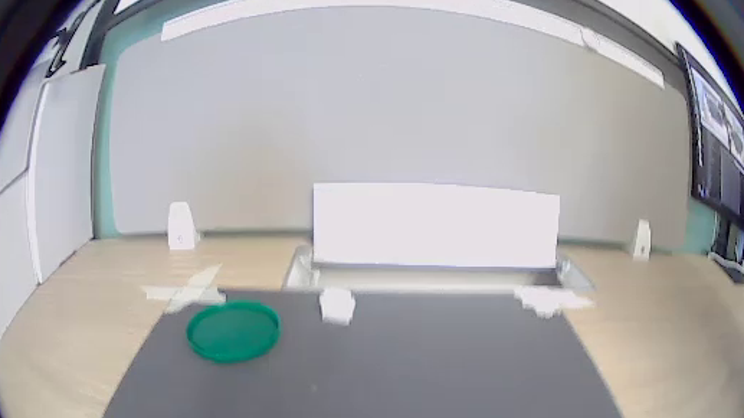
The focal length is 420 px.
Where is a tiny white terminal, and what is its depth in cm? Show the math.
Pixel: (336, 307)
Endpoints: (319, 302), (354, 309)
Size in the image = sqrt((354 - 319)**2 + (309 - 302)**2) = 36 px
Actual size ~ 3.3 cm
Distance = focal length * actual size / size in the image = 420 * 3.3 / 36 = 38.5 cm
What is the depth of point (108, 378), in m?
0.243
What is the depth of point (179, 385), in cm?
25.6
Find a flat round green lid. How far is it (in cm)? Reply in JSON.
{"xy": [233, 332], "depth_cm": 32.5}
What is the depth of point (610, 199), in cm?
48.3
